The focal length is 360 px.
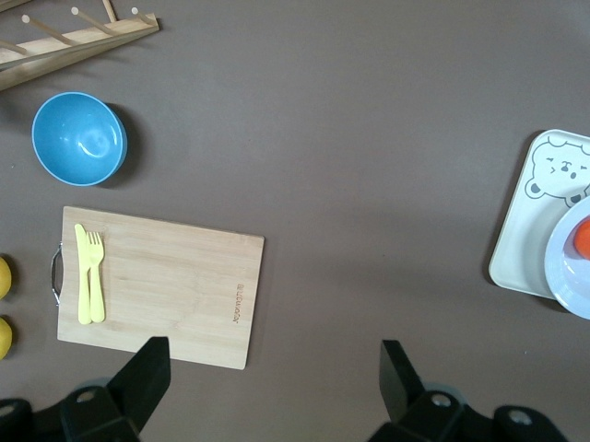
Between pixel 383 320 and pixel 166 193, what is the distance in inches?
16.61

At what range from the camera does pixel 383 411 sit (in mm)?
642

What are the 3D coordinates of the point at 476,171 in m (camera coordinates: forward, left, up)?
(0.573, -0.287, 0.086)

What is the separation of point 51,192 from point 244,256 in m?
0.34

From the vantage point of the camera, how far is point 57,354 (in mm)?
628

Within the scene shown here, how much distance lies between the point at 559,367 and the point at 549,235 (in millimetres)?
243

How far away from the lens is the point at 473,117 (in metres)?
0.56

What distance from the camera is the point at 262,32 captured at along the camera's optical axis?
21.26 inches

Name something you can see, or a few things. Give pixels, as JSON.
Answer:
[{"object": "orange", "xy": [583, 239]}]

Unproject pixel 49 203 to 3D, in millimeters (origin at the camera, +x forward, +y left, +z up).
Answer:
(585, 410, 35)

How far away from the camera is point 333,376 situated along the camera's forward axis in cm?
63.1

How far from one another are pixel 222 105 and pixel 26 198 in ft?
1.18

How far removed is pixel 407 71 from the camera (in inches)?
21.58

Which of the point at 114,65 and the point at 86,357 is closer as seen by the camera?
the point at 114,65

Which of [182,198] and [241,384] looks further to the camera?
[241,384]

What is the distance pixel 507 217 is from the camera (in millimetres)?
581

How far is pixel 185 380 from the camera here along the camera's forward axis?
2.080ft

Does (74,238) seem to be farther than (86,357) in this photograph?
No
